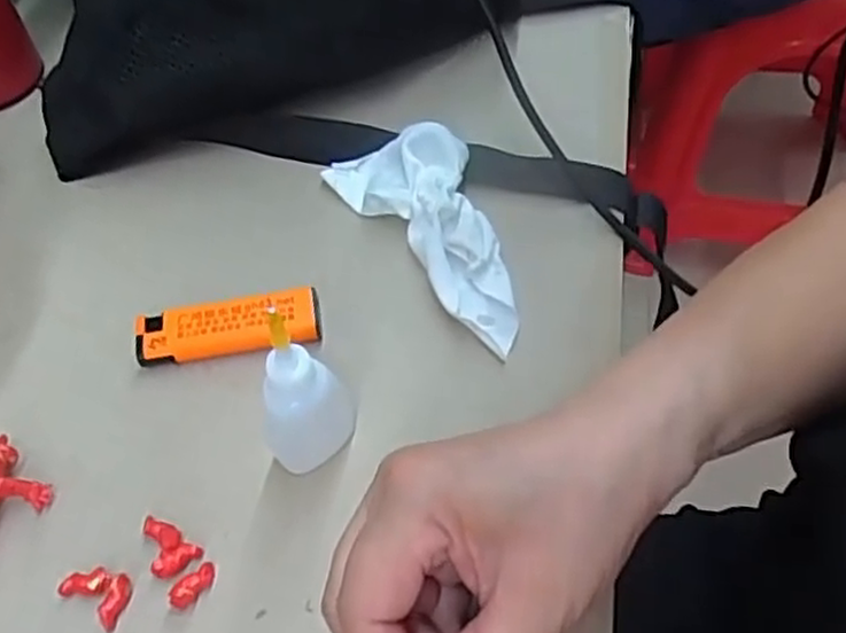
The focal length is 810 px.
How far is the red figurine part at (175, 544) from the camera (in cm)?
30.5
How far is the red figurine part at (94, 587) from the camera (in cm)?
29.8
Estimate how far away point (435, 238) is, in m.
0.361
